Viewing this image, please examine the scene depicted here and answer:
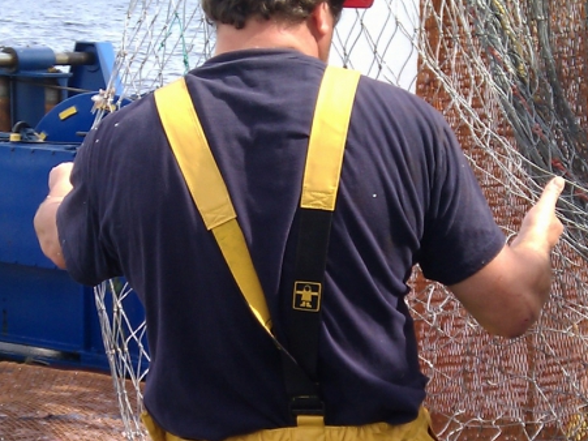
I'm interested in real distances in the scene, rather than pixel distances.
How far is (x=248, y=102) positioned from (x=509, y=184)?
1.25m

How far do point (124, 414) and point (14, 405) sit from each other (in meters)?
1.19

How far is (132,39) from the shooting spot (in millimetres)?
2972

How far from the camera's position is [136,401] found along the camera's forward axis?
3.81 meters

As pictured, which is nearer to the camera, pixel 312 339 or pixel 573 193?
pixel 312 339

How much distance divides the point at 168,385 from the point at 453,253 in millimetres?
500

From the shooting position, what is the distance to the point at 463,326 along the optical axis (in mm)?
2793

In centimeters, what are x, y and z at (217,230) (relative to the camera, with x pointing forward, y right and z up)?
(151, -12, -1)

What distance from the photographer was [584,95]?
2.75 metres

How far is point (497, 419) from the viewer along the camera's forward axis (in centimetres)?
282

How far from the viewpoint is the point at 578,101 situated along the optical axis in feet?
8.98

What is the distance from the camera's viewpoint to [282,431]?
1548 mm

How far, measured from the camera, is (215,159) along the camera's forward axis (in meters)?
1.52

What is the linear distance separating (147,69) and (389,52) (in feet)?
2.43

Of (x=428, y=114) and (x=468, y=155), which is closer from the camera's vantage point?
(x=428, y=114)

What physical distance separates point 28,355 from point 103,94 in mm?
2713

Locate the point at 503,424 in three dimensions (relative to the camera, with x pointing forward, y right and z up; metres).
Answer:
(2.84, 0.58, -0.57)

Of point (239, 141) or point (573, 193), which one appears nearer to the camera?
point (239, 141)

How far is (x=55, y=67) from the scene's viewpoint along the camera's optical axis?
670cm

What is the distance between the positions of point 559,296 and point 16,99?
4.77 m

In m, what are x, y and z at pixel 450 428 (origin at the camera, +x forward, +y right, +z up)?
(2.86, 0.44, -0.58)
